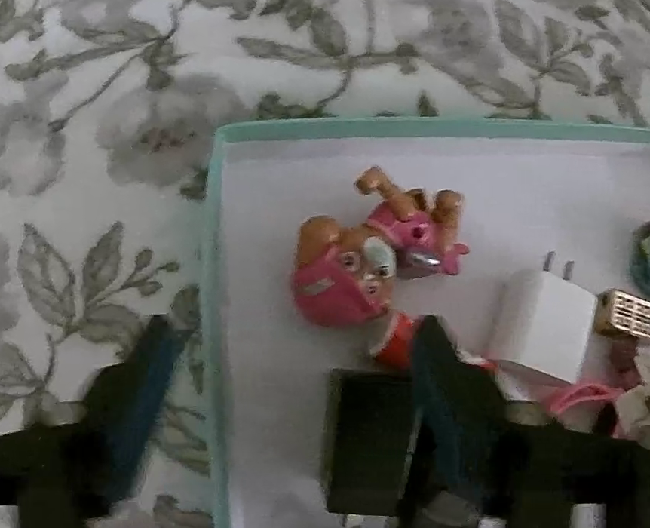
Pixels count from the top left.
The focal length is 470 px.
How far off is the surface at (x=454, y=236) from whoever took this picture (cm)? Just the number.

18.9

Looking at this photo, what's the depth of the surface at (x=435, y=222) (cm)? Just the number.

18.9

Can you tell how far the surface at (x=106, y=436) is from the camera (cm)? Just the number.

6.8

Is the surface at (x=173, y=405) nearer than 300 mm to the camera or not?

Yes.

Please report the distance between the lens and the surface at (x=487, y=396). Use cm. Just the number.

8.6

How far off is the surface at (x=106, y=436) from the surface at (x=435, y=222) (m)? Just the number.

0.153

